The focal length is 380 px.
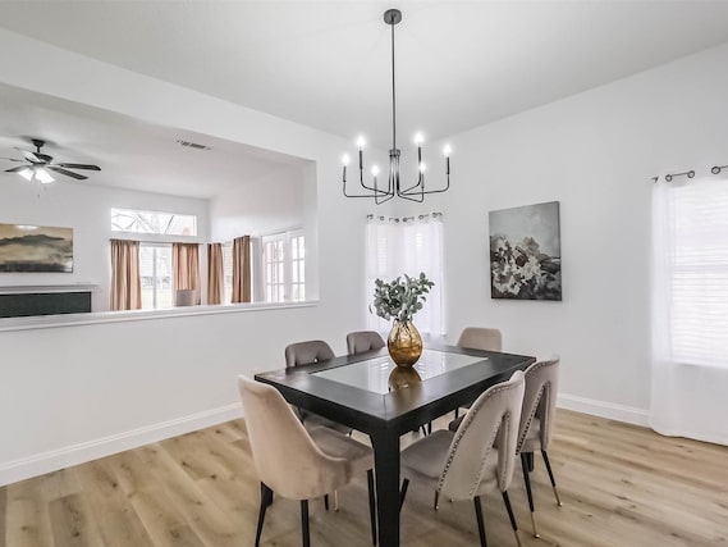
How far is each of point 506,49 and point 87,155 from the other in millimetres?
5099

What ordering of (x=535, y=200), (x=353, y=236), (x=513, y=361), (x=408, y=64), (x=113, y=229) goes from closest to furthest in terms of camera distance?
(x=513, y=361) < (x=408, y=64) < (x=535, y=200) < (x=353, y=236) < (x=113, y=229)

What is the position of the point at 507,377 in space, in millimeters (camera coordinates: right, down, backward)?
(841, 608, -2226)

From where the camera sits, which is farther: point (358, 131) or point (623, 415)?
point (358, 131)

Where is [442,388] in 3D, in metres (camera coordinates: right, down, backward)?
(0.40, 0.59, -1.94)

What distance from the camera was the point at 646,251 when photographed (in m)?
3.15

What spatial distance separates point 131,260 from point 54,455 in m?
4.71

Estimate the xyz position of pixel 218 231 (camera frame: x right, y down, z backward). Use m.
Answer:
(-2.80, -0.81, -7.33)

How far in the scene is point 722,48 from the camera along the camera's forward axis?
2.80 m

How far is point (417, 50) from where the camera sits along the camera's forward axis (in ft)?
9.08

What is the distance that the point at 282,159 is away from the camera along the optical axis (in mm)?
4121

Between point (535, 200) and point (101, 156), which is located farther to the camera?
point (101, 156)

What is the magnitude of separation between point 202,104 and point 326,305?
7.55ft

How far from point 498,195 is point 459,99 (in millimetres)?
1078

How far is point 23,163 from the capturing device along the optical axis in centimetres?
519

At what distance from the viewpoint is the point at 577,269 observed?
11.6ft

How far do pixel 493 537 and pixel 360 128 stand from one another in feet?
12.4

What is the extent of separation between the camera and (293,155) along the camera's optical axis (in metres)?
4.01

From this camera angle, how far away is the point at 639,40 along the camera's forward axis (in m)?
2.70

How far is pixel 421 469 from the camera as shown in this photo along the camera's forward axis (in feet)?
5.78

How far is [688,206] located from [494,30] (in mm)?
2006

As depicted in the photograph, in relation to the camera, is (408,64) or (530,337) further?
(530,337)

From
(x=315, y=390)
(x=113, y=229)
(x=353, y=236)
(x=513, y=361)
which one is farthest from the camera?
(x=113, y=229)
